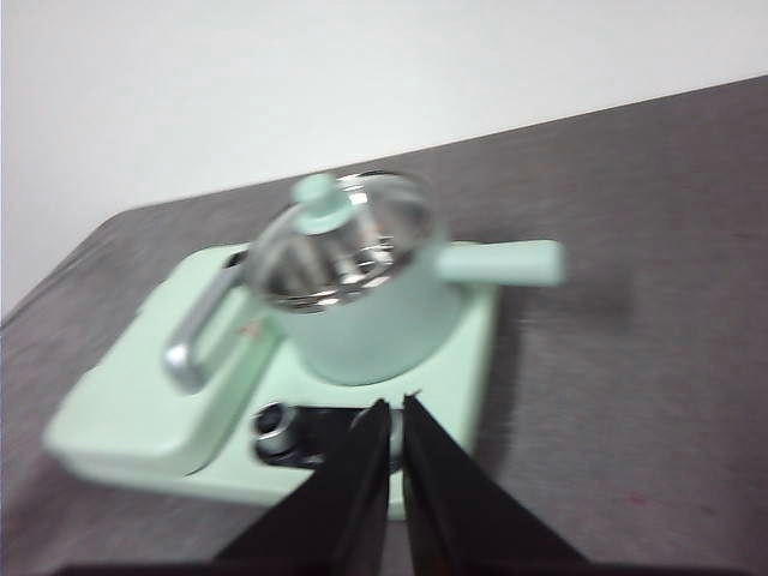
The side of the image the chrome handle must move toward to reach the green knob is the right.
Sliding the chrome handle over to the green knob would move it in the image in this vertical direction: up.
